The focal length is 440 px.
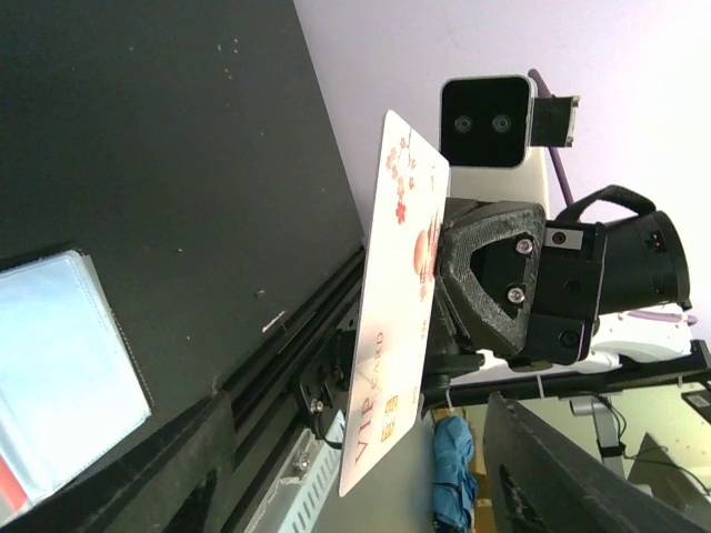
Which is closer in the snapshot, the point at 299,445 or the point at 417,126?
the point at 299,445

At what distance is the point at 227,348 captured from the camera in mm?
329

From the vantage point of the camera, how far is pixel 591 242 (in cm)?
19.7

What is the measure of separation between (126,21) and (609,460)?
2.943 feet

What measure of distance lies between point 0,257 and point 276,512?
10.07 inches

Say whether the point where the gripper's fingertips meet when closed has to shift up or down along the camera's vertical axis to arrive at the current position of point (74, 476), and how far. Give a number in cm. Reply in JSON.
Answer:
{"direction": "down", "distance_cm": 6.1}

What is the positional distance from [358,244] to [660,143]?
0.453 meters

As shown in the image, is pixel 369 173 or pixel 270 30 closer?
pixel 270 30

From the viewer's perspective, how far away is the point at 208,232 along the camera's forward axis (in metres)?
0.334

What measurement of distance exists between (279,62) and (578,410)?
2.340 feet

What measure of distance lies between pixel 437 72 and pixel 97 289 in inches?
23.12

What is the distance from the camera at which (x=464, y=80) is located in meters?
0.202

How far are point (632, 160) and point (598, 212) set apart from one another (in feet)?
0.282

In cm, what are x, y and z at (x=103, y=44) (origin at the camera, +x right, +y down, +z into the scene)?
(-16.1, -14.4, 27.5)

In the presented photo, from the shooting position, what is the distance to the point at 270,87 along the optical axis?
1.596 ft

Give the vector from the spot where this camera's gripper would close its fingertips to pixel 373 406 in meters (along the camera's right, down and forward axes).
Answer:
(0.004, 0.000, 0.010)

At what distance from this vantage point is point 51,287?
201 millimetres

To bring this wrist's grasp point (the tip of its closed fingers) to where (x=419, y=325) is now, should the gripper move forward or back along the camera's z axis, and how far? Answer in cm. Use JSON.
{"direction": "forward", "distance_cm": 2.9}

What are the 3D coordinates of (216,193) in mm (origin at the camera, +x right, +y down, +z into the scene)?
(-114, -62, 353)

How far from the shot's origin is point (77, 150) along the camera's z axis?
241 millimetres

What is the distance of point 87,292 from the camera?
21.9 centimetres

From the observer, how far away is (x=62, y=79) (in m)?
0.242

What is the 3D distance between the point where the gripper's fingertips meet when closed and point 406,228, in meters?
0.046

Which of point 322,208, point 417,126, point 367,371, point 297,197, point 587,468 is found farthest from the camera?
point 417,126

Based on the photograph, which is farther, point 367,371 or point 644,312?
point 644,312

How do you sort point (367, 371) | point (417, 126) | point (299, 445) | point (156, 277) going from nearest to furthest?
point (367, 371), point (156, 277), point (299, 445), point (417, 126)

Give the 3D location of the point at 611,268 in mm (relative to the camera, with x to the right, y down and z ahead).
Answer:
(141, -1, 239)
